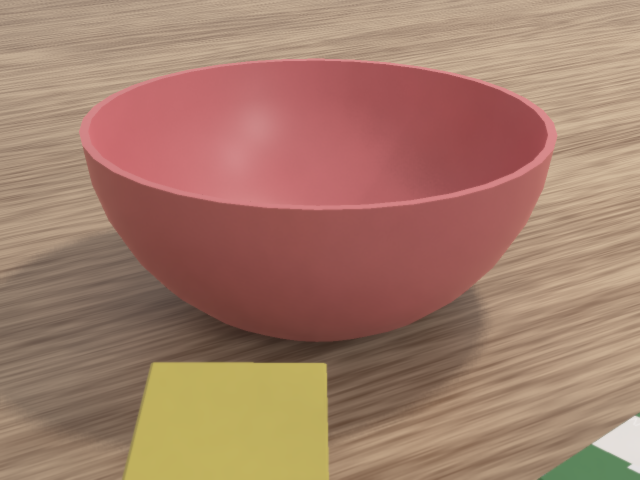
<question>The bowl at (317, 161): less than 9 in from camera? (Y/N)</question>
<answer>N.</answer>
<question>Is the point at (192, 55) nearer the camera than the point at (426, 158) is? (Y/N)</question>
<answer>N.</answer>
<question>Need depth of the point at (198, 74) from the camera. Tell me briefly.</question>
<answer>Roughly 18.1 in from the viewpoint.</answer>
<question>From the camera's point of view, which is nearer: the point at (57, 7) or the point at (472, 139)? Tell me briefly.</question>
<answer>Closer: the point at (472, 139)</answer>
<question>What's the z-distance of the point at (469, 80) from the camera? Tell me briefly.</question>
<answer>Roughly 17.8 in from the viewpoint.</answer>
<question>In this picture, how far from the camera is the point at (406, 74)? Tell me briefly.</question>
<answer>Close to 18.4 in.</answer>
<question>Find the distance between the bowl at (317, 161) and the point at (57, 7). Tell me briefly.</question>
<answer>About 17.2 in, straight-line.</answer>
